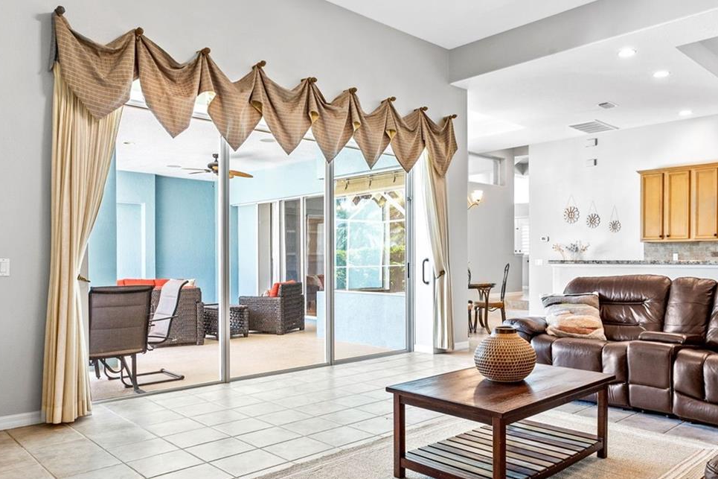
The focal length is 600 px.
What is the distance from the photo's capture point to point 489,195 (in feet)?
41.1

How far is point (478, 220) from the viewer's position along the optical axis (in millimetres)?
12194

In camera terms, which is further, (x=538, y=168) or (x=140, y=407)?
(x=538, y=168)

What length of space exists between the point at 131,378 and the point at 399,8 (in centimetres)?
407

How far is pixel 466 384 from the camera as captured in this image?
3005 mm

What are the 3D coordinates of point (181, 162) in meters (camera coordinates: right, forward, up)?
(-1.60, 5.72, 0.70)

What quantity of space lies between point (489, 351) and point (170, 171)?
3.95m

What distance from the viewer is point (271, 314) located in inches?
300

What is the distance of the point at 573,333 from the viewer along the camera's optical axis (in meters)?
4.47

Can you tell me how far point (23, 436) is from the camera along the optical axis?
380cm

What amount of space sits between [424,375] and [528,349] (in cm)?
241

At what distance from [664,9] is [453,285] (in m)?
3.45

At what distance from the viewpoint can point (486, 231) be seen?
489 inches

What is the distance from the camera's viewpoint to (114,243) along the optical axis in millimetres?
4878

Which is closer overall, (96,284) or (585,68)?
(96,284)

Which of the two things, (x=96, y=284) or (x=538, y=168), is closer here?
(x=96, y=284)

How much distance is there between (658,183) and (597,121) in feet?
4.35

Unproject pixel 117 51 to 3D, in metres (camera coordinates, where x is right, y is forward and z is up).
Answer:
(-1.63, 4.33, 1.28)

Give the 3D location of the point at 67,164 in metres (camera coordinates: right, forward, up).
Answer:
(-1.88, 4.14, 0.48)

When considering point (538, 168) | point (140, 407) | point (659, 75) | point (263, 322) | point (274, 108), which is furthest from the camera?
point (538, 168)

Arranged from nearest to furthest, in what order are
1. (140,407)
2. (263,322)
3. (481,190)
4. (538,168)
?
(140,407), (263,322), (538,168), (481,190)

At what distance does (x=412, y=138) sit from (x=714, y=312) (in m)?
3.35

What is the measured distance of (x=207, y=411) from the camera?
4270 millimetres
